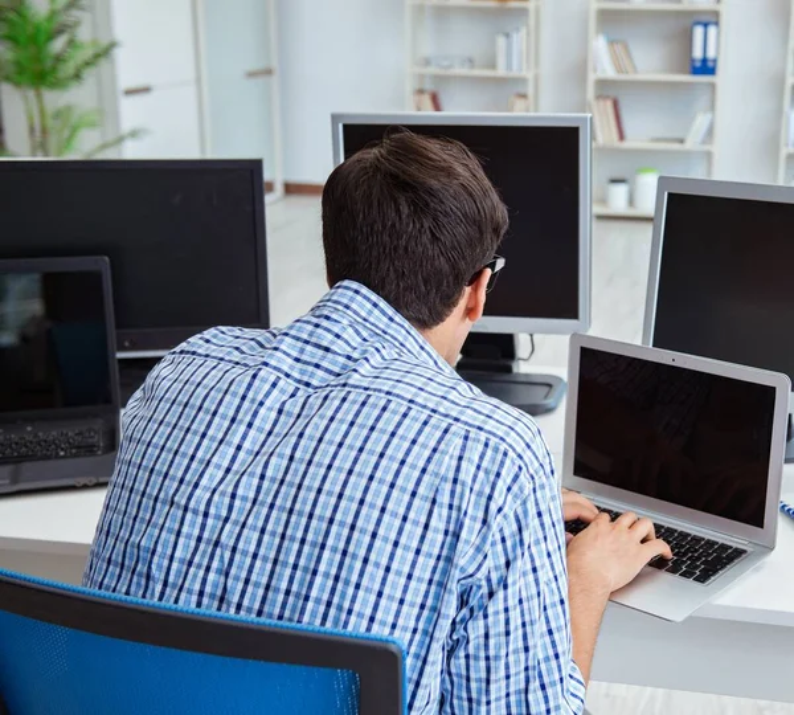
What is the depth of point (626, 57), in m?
6.918
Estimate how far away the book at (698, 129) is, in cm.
687.9
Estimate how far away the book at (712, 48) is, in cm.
672.3
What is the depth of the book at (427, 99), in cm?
726.6
